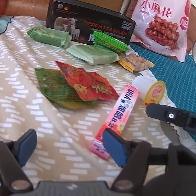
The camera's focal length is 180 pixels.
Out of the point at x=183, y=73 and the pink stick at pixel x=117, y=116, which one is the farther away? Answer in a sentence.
Ranking the point at x=183, y=73 and the pink stick at pixel x=117, y=116 by depth, the farther comes out as the point at x=183, y=73.
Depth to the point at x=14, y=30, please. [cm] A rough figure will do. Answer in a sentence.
In camera coordinates, the point at x=14, y=30 has a depth of 31 cm.
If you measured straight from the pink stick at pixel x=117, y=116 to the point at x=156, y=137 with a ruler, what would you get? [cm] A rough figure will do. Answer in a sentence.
Between the pink stick at pixel x=117, y=116 and the point at x=156, y=137, the distance is 7 cm.
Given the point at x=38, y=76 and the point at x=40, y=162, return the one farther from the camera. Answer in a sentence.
Of the point at x=38, y=76 and the point at x=40, y=162, the more remote from the camera is the point at x=38, y=76.
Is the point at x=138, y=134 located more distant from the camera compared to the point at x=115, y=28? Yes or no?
No.
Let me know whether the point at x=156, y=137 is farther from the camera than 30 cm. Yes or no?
No.
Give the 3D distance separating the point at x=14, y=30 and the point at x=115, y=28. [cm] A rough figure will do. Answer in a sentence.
As the crow flies, the point at x=14, y=30 to the point at x=115, y=28 is 22 cm.
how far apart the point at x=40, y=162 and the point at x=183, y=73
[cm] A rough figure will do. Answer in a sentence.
A straight line from the point at x=40, y=162 to the point at x=183, y=73 would be 43 cm long.
